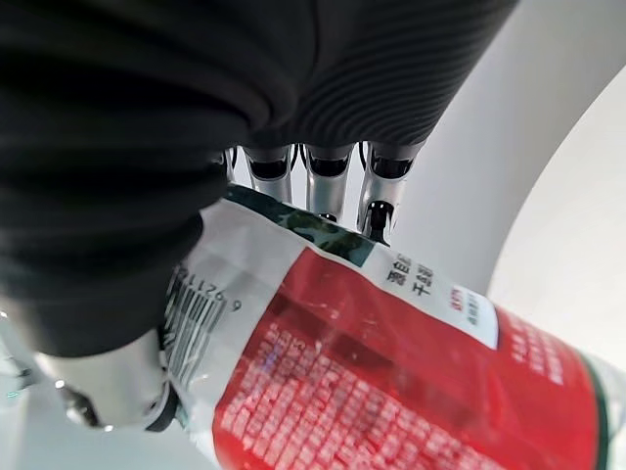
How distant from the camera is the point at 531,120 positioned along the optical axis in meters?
0.58

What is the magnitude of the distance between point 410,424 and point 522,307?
1.312 ft

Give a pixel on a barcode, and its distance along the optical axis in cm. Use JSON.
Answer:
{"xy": [195, 308], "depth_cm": 7.4}

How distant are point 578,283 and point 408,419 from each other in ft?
1.12

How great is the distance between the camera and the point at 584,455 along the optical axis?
0.203 feet

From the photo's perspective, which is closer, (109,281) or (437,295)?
(109,281)

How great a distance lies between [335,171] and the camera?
130mm

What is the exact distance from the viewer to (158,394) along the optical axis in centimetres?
7.3

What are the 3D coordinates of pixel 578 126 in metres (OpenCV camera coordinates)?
(0.333, -0.145, 0.351)

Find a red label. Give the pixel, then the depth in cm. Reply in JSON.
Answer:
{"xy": [391, 392], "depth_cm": 6.6}

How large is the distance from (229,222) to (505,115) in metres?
0.70

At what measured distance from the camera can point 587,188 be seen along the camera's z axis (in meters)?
0.31

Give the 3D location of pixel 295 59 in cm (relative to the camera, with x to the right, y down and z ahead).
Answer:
(-0.1, -3.0, 4.7)

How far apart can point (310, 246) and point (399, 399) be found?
4.4 cm

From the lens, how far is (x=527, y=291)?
369mm

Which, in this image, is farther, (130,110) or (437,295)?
(437,295)

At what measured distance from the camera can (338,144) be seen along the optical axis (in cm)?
8.1

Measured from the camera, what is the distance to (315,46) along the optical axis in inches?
1.89

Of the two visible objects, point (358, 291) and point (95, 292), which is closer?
point (95, 292)
